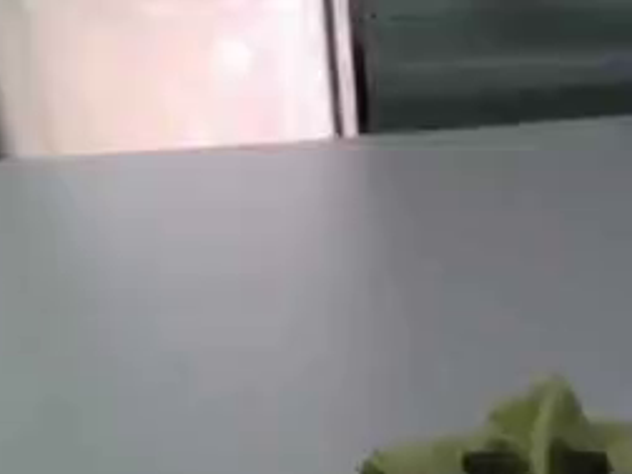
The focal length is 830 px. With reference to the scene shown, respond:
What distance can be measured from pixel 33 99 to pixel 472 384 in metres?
1.62

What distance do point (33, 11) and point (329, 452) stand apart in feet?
5.26

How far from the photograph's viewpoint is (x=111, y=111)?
1.78 meters

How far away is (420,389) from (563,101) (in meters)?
1.30

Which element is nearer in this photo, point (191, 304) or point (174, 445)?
point (174, 445)

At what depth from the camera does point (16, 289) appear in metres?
0.42

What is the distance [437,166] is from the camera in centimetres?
54.7

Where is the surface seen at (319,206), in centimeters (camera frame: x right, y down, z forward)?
(0.4, -1.7, 49.3)

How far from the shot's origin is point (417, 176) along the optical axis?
0.53 meters

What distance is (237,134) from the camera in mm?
1779

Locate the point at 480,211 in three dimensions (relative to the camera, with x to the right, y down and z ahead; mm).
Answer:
(94, -14, 467)

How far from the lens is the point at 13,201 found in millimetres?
545

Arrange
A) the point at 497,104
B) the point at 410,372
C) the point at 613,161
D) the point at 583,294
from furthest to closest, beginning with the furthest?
1. the point at 497,104
2. the point at 613,161
3. the point at 583,294
4. the point at 410,372

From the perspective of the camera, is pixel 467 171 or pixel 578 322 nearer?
pixel 578 322

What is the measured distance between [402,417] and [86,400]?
0.12m

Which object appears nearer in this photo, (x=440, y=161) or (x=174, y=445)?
(x=174, y=445)

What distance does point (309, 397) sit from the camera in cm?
30.7

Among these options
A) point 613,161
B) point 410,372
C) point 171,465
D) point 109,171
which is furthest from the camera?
point 109,171

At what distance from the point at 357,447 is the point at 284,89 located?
151.3 centimetres

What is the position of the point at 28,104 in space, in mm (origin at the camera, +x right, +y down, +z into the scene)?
(-550, -260, 1774)

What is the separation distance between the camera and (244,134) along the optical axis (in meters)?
1.78

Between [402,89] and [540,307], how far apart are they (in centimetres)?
82.8

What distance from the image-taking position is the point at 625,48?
3.888ft
